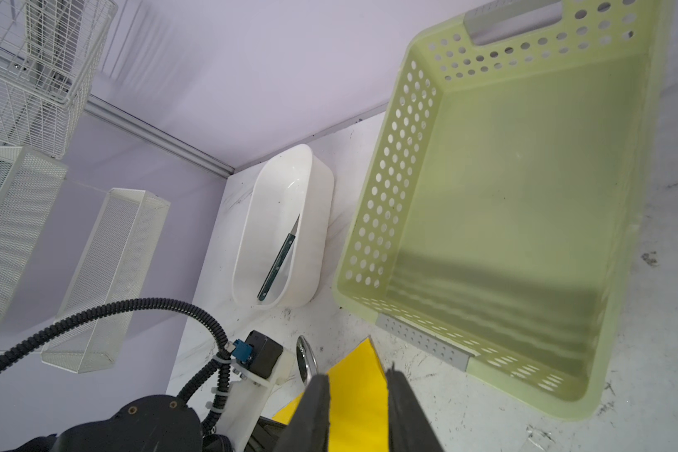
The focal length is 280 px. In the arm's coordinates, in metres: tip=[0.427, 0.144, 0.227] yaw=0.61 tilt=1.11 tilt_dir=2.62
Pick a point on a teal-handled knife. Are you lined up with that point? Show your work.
Teal-handled knife: pixel (271, 280)
Going straight down, the gripper lands at: (478, 383)
Error right in the picture ≈ -0.330 m
Error up in the picture ≈ 0.145 m
Picture right, in the arm's axes = (cos(yaw), sin(yaw)) = (cos(0.61), sin(0.61)) = (0.820, 0.573)
Picture up, in the arm's axes = (-sin(yaw), cos(yaw)) = (-0.573, 0.820)
Move = error right * picture right + error up * picture up = -0.330 * (0.820, 0.573) + 0.145 * (-0.573, 0.820) = (-0.354, -0.070) m
Target = tip + move = (0.427, 0.144) + (-0.354, -0.070) = (0.073, 0.074) m
Distance to move = sqrt((-0.354)^2 + (-0.070)^2) = 0.361 m
Lined up (within 0.02 m)? 0.361 >= 0.02, so no
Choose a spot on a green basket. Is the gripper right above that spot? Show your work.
Green basket: pixel (498, 218)
Going straight down, the gripper lands at: (478, 383)
Error right in the picture ≈ 0.023 m
Error up in the picture ≈ 0.135 m
Picture right, in the arm's axes = (cos(yaw), sin(yaw)) = (cos(0.61), sin(0.61)) = (0.820, 0.573)
Picture up, in the arm's axes = (-sin(yaw), cos(yaw)) = (-0.573, 0.820)
Move = error right * picture right + error up * picture up = 0.023 * (0.820, 0.573) + 0.135 * (-0.573, 0.820) = (-0.058, 0.124) m
Target = tip + move = (0.427, 0.144) + (-0.058, 0.124) = (0.369, 0.268) m
Distance to move = sqrt((-0.058)^2 + 0.124^2) = 0.137 m
Lined up (within 0.02 m)? 0.137 >= 0.02, so no
